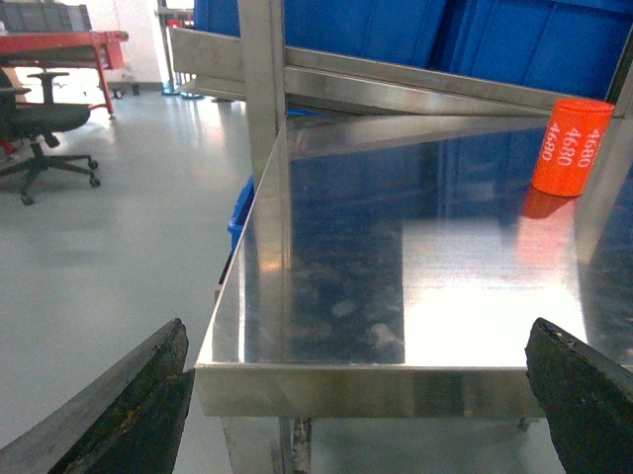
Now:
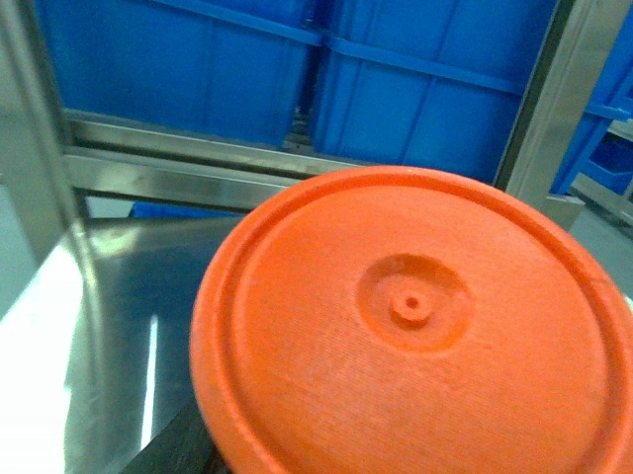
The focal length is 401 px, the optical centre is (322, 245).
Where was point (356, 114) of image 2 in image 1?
[487, 40]
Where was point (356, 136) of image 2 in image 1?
[485, 60]
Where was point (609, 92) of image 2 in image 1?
out of view
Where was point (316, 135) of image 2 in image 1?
[453, 62]
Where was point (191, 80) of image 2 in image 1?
[359, 23]
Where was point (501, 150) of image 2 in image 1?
[614, 67]
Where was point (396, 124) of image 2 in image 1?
[519, 49]
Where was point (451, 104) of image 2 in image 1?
[569, 27]
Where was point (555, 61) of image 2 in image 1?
out of view
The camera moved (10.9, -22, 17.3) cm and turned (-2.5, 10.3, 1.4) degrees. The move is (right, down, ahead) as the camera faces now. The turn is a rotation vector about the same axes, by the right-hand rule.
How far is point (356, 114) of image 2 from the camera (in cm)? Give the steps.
In image 1: (487, 40)
Lens distortion: small
Corrected for the turn = (487, 40) rotated by (2.5, -10.3, -1.4) degrees = (405, 26)
Disparity in y = 26 − 114 = -88 px
Pixels from centre = 26 − 245 = -219 px
Depth = (focal length × move down − pixels from centre × move ahead) ÷ disparity = (401 × (-22) − (-219) × 17.3) ÷ (-88) = (-8822 − (-3788.7)) ÷ (-88) = -5033.3 ÷ (-88) = 57.2 cm
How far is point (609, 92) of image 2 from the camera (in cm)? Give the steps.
In image 1: out of view, so can't triangulate
Depth by eye ≈ 60.0 cm
